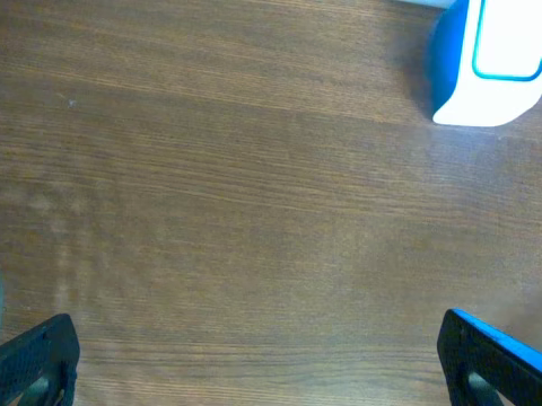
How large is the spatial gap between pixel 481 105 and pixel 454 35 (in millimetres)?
75

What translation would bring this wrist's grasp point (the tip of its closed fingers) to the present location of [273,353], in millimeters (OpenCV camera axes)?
(6, 113, 260)

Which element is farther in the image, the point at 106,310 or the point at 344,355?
the point at 344,355

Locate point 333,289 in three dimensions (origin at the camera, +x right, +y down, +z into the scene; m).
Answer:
(0.063, 0.087, 0.372)

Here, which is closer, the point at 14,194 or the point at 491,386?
the point at 491,386

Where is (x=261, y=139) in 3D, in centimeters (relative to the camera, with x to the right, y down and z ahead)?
(-1.0, -6.7, 38.4)

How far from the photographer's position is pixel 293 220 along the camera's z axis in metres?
0.376

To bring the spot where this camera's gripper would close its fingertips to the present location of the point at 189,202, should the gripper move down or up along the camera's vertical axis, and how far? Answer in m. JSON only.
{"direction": "up", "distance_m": 0.035}

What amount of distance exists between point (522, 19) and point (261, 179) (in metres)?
0.288

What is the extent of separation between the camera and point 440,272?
0.389 meters

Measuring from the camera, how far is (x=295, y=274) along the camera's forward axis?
0.369m

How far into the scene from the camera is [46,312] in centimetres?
33.4

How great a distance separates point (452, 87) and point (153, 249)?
0.334 m

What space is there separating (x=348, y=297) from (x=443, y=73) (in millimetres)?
253

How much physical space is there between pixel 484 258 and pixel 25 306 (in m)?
0.464

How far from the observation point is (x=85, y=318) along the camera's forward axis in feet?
1.107

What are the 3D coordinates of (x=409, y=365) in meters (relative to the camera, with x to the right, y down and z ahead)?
(0.139, 0.165, 0.371)

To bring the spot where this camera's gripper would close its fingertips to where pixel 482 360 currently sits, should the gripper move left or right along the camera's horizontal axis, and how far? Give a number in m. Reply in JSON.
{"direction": "right", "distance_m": 0.049}

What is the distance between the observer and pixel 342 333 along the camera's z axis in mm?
367

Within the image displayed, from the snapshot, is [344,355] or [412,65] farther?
[412,65]

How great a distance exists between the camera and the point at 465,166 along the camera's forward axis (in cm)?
41.0

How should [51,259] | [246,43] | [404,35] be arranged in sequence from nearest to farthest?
[51,259], [246,43], [404,35]

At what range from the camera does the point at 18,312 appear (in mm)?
330

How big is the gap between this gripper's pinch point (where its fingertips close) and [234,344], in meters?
0.278

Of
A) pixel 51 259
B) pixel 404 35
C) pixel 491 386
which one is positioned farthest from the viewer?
pixel 404 35

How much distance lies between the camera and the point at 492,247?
15.76 inches

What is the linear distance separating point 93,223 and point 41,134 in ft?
0.343
